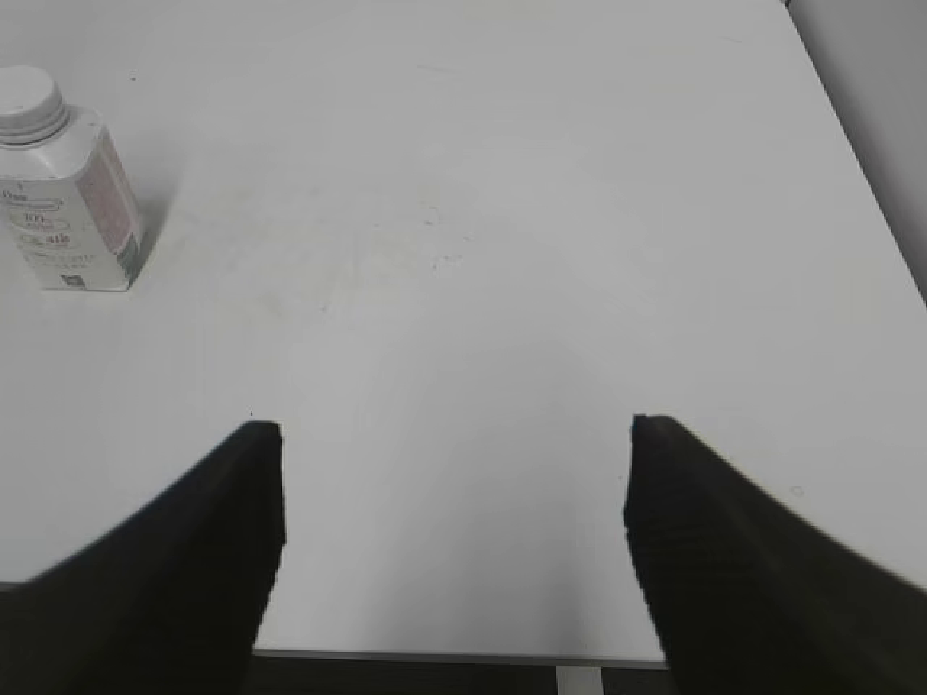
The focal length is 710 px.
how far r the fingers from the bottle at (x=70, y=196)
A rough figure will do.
33 cm.
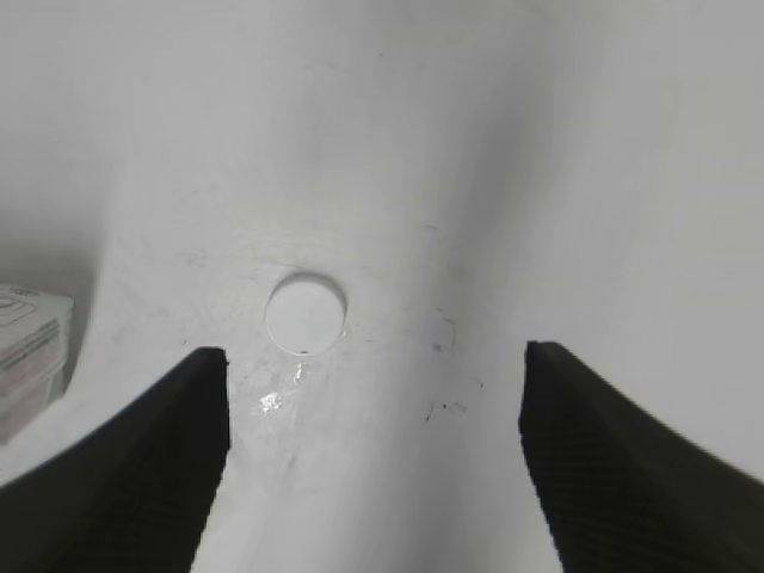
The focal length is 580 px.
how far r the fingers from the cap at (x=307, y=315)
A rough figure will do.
18 cm.
